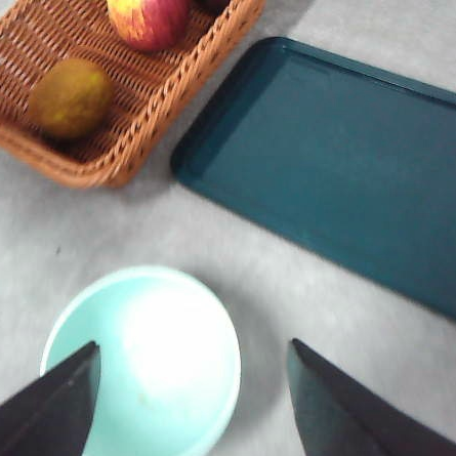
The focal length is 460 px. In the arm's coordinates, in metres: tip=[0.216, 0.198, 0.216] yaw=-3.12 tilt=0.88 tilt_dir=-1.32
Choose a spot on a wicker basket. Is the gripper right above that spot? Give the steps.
Wicker basket: at (39, 33)
Spot straight below the gripper: (273, 430)
Offset right in the image: about -0.180 m
Offset up in the image: about 0.334 m
Image right, in the arm's axes = (cos(yaw), sin(yaw)) = (cos(-3.12), sin(-3.12)) = (-1.000, -0.022)
Image up, in the arm's axes = (-sin(yaw), cos(yaw)) = (0.022, -1.000)
Move = offset right * image right + offset up * image up = -0.180 * (-1.000, -0.022) + 0.334 * (0.022, -1.000) = (0.187, -0.330) m
Target = tip + move = (0.216, 0.198) + (0.187, -0.330) = (0.403, -0.132) m
Length of the move = sqrt(0.187^2 + (-0.330)^2) = 0.379 m
Lined up (within 0.02 m)? 0.379 >= 0.02, so no
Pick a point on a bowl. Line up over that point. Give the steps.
Bowl: at (165, 335)
Spot straight below the gripper: (273, 430)
Offset right in the image: about -0.071 m
Offset up in the image: about 0.063 m
Image right, in the arm's axes = (cos(yaw), sin(yaw)) = (cos(-3.12), sin(-3.12)) = (-1.000, -0.022)
Image up, in the arm's axes = (-sin(yaw), cos(yaw)) = (0.022, -1.000)
Move = offset right * image right + offset up * image up = -0.071 * (-1.000, -0.022) + 0.063 * (0.022, -1.000) = (0.072, -0.061) m
Target = tip + move = (0.216, 0.198) + (0.072, -0.061) = (0.288, 0.137) m
Length of the move = sqrt(0.072^2 + (-0.061)^2) = 0.094 m
Lined up already (within 0.02 m)? 0.094 >= 0.02, so no
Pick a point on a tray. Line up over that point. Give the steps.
Tray: at (376, 168)
Spot straight below the gripper: (273, 430)
Offset right in the image: about 0.089 m
Offset up in the image: about 0.175 m
Image right, in the arm's axes = (cos(yaw), sin(yaw)) = (cos(-3.12), sin(-3.12)) = (-1.000, -0.022)
Image up, in the arm's axes = (-sin(yaw), cos(yaw)) = (0.022, -1.000)
Move = offset right * image right + offset up * image up = 0.089 * (-1.000, -0.022) + 0.175 * (0.022, -1.000) = (-0.085, -0.177) m
Target = tip + move = (0.216, 0.198) + (-0.085, -0.177) = (0.131, 0.021) m
Length of the move = sqrt((-0.085)^2 + (-0.177)^2) = 0.196 m
Lined up already (within 0.02 m)? 0.196 >= 0.02, so no
